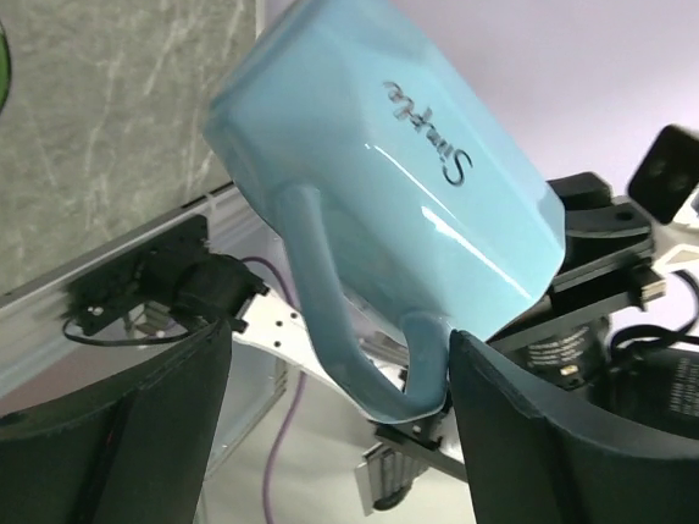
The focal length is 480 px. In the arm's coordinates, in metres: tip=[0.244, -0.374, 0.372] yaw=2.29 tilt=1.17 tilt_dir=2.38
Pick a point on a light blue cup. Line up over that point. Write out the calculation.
Light blue cup: at (400, 198)
Spot straight below the gripper: left of the image
Error right in the image ≈ 0.020 m
Error up in the image ≈ 0.041 m
Image right, in the arm's axes = (cos(yaw), sin(yaw)) = (cos(2.29), sin(2.29)) = (-0.659, 0.752)
Image up, in the arm's axes = (-sin(yaw), cos(yaw)) = (-0.752, -0.659)
Move = error right × image right + error up × image up = 0.020 × (-0.659, 0.752) + 0.041 × (-0.752, -0.659) = (-0.044, -0.012) m
Goal = tip + move = (0.244, -0.374) + (-0.044, -0.012) = (0.200, -0.386) m
Distance to move = √((-0.044)² + (-0.012)²) = 0.046 m
Already lined up (within 0.02 m)? 0.046 ≥ 0.02, so no
